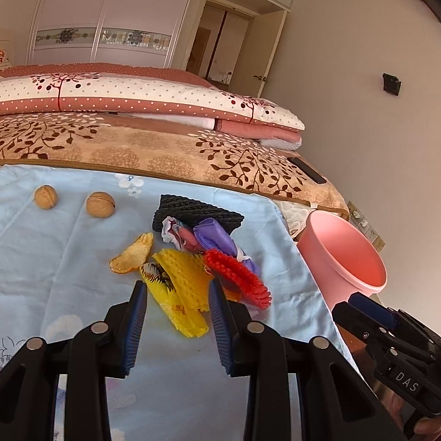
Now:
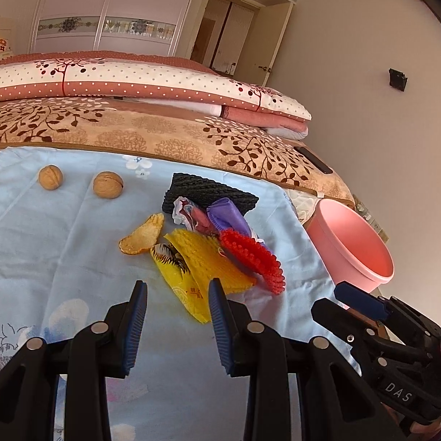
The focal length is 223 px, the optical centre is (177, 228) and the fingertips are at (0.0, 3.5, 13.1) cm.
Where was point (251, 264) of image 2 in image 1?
[233, 283]
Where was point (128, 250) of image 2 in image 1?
[118, 269]
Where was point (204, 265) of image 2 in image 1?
[189, 284]
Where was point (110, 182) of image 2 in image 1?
[102, 202]
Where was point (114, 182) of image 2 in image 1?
[106, 203]
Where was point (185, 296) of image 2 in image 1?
[171, 313]
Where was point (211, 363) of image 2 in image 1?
[197, 376]
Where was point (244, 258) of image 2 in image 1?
[226, 277]
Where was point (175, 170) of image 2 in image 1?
[164, 189]
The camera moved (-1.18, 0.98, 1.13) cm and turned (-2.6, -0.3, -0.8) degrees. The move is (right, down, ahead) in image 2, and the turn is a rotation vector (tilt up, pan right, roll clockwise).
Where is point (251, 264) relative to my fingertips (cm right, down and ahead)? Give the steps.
Match in image 1: (233, 283)
Lens distortion: small
With the camera's turn undone = (233, 283) rotated by (2.6, 0.3, 0.8) degrees = (233, 273)
Parallax in x = 233 - 251 = -18 px
Pixels from centre = 233 - 177 = 56 px
Depth = (focal length × move right - pixels from centre × move ahead) / parallax = (223 × (-1.18) - 56 × 1.13) / (-18) = (-263.14 - 63.28) / (-18) = -326.42 / (-18) = 18.1 cm
Right of the camera ≈ 6.3 cm
Down from the camera ≈ 3.1 cm
Offset = (right, down, depth) - fingertips = (6.3, 3.1, 18.1) - (0.0, 3.5, 13.1) = (6.3, -0.4, 5.0) cm
Between the fingers? no
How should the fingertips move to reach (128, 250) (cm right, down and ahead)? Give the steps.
Match in image 1: (118, 269)
Lens distortion: small
With the camera's turn undone = (118, 269) rotated by (2.6, 0.3, 0.8) degrees = (119, 258)
Parallax in x = 119 - 128 = -9 px, too small to triangulate
Depth ≈ 20.4 cm
Right of the camera = (x - centre x) × depth / focal length = (128 - 177) × 20.4 / 223 = -4.5 cm
Down from the camera = (y - centre y) × depth / focal length = (250 - 228) × 20.4 / 223 = 2.0 cm
Offset = (right, down, depth) - fingertips = (-4.5, 2.0, 20.4) - (0.0, 3.5, 13.1) = (-4.5, -1.5, 7.3) cm
Between the fingers? no
